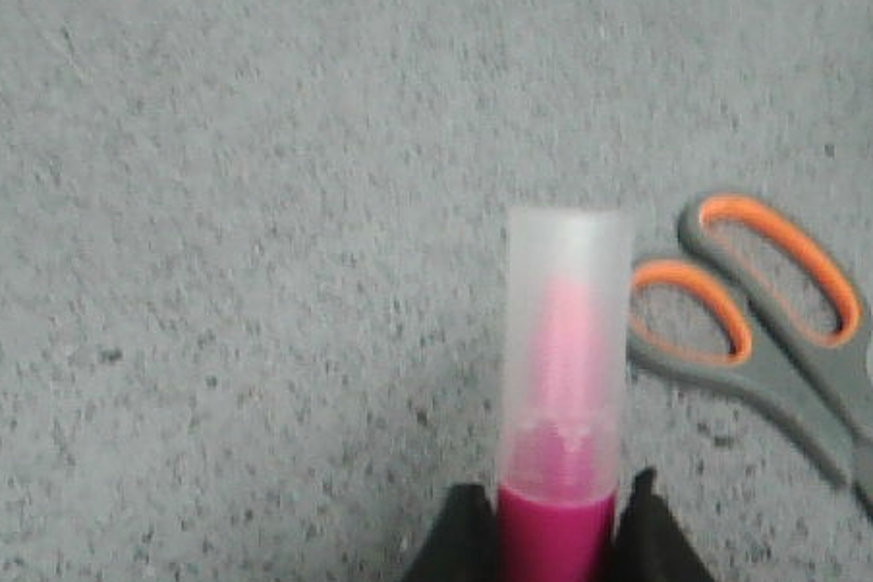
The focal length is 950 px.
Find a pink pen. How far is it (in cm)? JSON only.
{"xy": [568, 277], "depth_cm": 10.9}
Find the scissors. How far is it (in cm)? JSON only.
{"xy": [800, 374], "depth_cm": 28.9}
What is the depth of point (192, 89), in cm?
33.2
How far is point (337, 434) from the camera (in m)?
0.268
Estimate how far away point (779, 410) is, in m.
0.279
